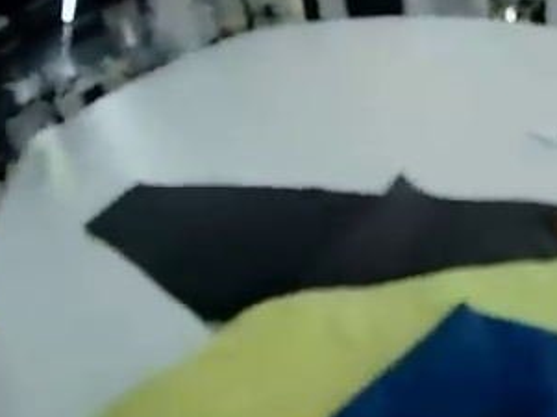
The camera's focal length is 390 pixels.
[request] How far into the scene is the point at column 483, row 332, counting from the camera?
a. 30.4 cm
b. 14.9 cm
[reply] b
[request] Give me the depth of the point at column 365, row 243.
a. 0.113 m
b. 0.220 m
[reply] b
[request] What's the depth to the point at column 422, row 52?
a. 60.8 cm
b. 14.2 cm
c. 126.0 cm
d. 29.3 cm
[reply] a
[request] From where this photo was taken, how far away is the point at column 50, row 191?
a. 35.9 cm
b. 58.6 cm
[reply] b
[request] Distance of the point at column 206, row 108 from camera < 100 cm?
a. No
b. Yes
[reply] b
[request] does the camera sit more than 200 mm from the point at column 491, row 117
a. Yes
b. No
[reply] a
